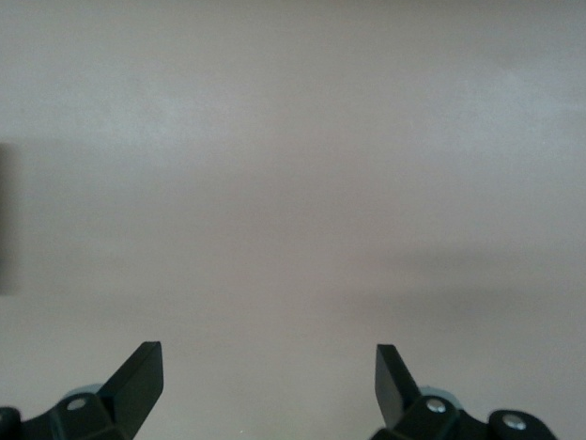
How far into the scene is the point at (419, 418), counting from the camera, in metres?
0.100 metres
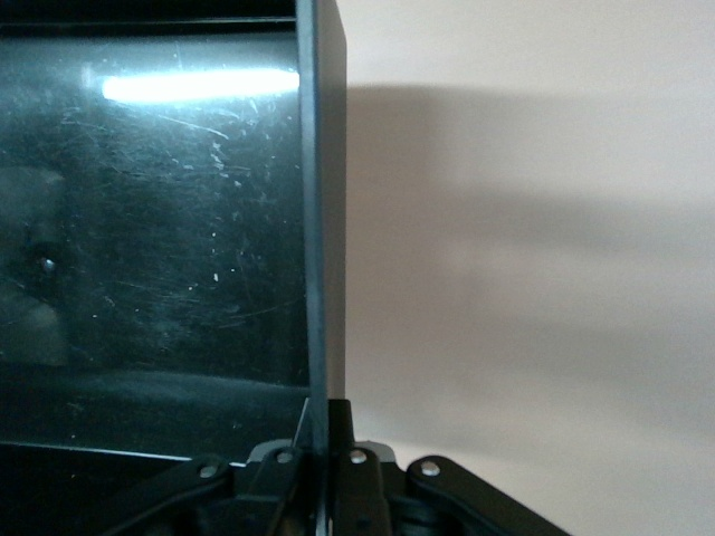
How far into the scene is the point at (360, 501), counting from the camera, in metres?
0.091 metres
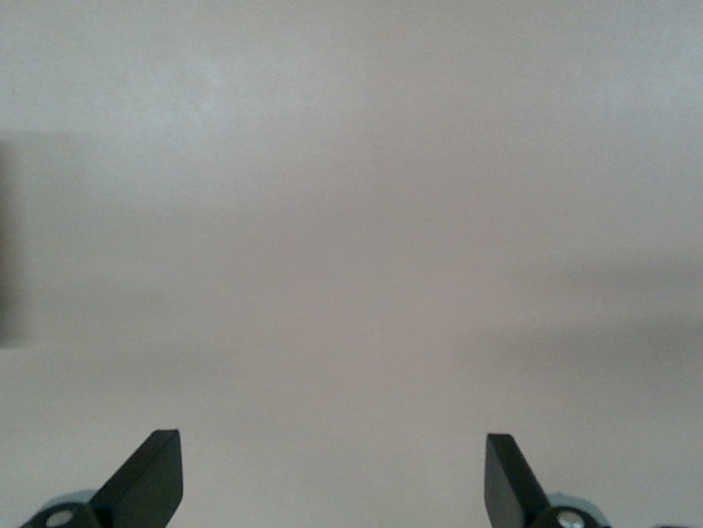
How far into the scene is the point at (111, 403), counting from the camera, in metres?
0.655 metres
